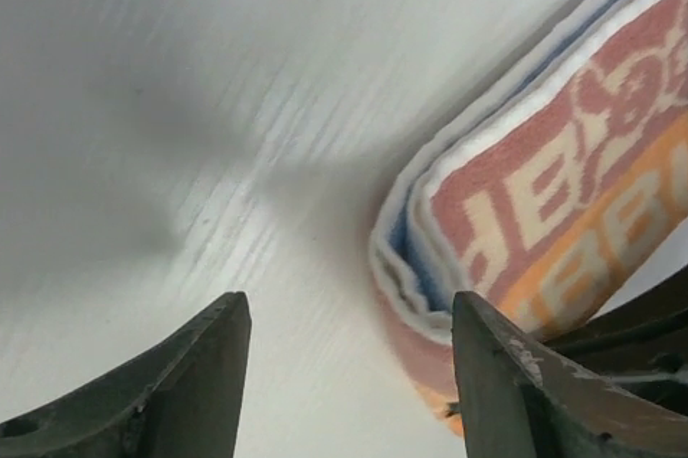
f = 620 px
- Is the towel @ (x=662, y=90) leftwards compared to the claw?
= nope
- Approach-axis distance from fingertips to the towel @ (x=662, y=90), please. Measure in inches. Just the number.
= 4.2
